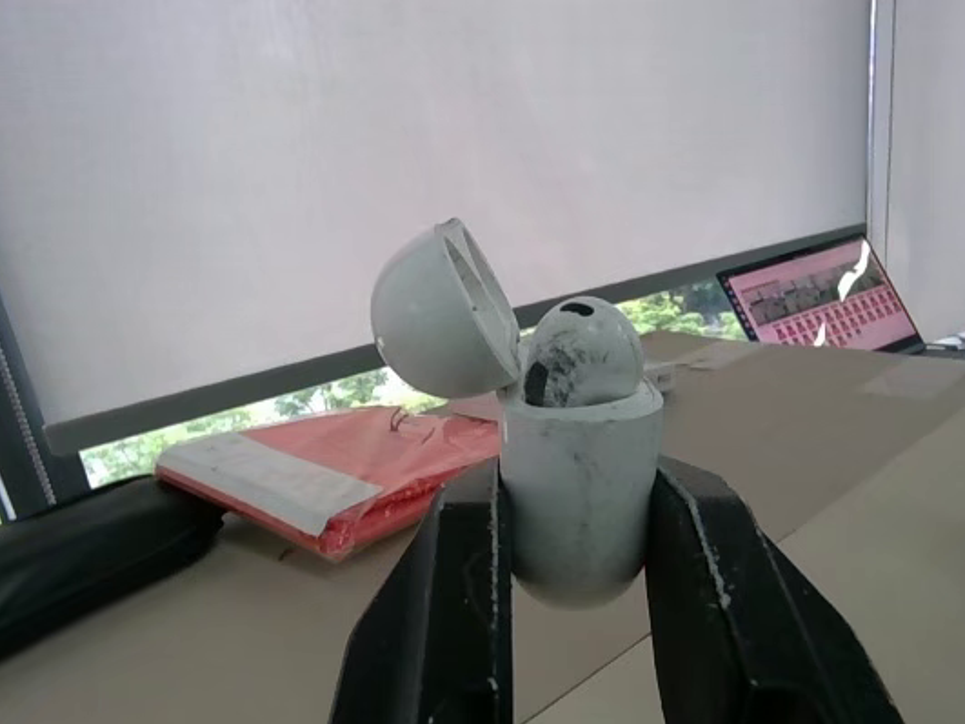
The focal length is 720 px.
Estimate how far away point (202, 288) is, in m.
0.671
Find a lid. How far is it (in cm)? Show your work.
Pixel: (446, 328)
Edges: (402, 248), (478, 393)
Span in the image = sqrt((478 - 402)**2 + (393 - 248)**2) = 164 px
Actual span ~ 1.9 cm
Distance from the camera = focal length * actual span / span in the image = 720 * 1.9 / 164 = 8.3 cm
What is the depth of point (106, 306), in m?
0.627
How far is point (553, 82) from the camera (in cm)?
88.0
